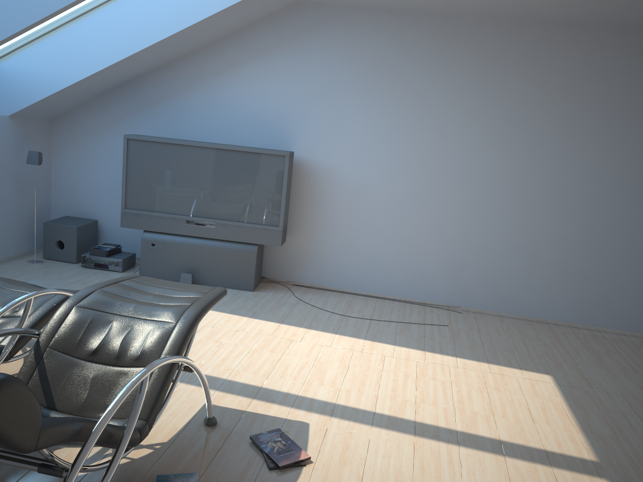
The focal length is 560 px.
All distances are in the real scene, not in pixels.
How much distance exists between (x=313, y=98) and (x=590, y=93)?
8.76 feet

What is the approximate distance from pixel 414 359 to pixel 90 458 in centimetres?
250

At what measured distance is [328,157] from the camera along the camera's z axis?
5.81m

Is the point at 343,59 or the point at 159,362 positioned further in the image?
the point at 343,59

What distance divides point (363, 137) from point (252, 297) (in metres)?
1.98

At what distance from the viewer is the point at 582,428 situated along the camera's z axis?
3.53 metres

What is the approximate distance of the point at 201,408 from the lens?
3289mm

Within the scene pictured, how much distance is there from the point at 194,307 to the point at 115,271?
133 inches

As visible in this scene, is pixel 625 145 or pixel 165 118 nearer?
pixel 625 145

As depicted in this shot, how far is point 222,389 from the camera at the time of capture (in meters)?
3.55

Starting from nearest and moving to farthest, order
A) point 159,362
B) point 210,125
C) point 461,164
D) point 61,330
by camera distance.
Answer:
point 159,362, point 61,330, point 461,164, point 210,125

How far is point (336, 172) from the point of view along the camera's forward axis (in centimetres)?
581

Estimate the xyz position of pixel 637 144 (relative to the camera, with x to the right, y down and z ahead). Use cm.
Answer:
(298, -92, 526)

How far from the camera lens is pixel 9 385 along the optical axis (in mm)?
1467

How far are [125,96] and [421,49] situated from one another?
320cm

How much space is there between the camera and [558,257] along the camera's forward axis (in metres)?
5.56

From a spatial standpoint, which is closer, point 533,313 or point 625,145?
point 625,145

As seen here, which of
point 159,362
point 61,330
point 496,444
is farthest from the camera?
point 496,444

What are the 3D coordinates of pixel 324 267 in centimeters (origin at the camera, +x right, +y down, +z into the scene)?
(4, 28, 601)

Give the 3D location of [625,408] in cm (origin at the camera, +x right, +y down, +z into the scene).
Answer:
(212, 117, 389)

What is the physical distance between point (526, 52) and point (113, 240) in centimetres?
483

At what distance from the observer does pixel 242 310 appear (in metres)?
5.08

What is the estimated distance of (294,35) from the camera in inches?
223
